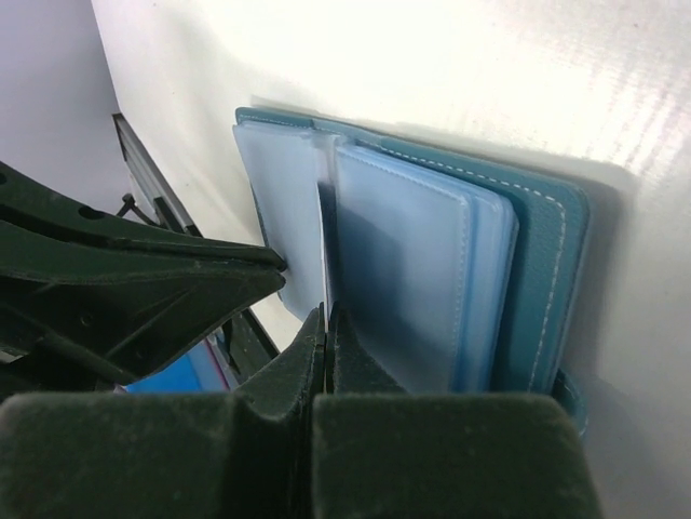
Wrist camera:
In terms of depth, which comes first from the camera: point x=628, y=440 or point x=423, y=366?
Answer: Comparing point x=628, y=440 with point x=423, y=366, the nearer to the camera is point x=628, y=440.
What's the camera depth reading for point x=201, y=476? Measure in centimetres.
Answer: Seen from the camera, point x=201, y=476 lies at a depth of 3 centimetres.
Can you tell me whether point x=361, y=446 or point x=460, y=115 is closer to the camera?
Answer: Of point x=361, y=446 and point x=460, y=115, the camera is closer to point x=361, y=446.
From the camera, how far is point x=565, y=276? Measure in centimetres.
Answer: The distance between the lens and point x=565, y=276 is 8 centimetres.
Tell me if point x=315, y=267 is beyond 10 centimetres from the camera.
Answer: yes
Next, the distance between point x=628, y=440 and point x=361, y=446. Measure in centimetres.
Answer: Point x=361, y=446 lies at a distance from point x=628, y=440 of about 9 centimetres.
